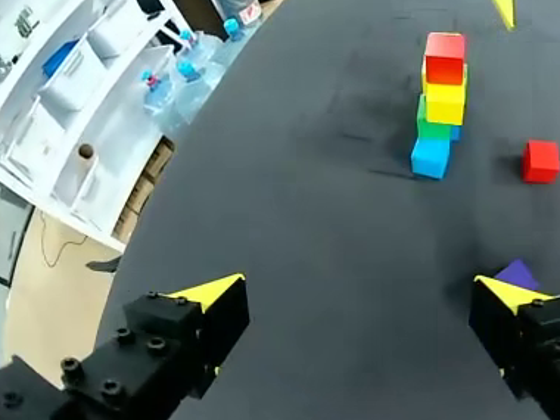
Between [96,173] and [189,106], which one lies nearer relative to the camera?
[189,106]

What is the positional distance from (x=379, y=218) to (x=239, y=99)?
27.2cm

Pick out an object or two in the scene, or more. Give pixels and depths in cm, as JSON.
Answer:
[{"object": "purple cube", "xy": [516, 273], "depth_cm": 18.1}]

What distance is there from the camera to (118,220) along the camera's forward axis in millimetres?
1588

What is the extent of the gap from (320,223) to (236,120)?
20.1 cm

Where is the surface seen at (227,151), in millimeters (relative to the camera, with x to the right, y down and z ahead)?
(-69, -74, 395)

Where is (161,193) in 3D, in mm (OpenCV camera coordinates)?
(-169, -18, 418)

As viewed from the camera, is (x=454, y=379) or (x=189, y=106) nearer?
(x=454, y=379)

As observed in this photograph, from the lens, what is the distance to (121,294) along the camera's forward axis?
0.382 m

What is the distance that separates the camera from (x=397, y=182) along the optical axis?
284 mm

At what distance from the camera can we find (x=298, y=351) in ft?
0.862

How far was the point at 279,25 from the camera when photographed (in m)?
0.485

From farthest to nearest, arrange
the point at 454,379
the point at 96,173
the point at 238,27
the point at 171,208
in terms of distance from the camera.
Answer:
the point at 96,173 → the point at 238,27 → the point at 171,208 → the point at 454,379

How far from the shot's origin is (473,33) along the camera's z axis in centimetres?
31.3

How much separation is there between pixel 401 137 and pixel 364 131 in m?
0.042

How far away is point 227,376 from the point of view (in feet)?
0.919

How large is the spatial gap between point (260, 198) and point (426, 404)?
0.263 meters

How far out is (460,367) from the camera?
0.198 metres
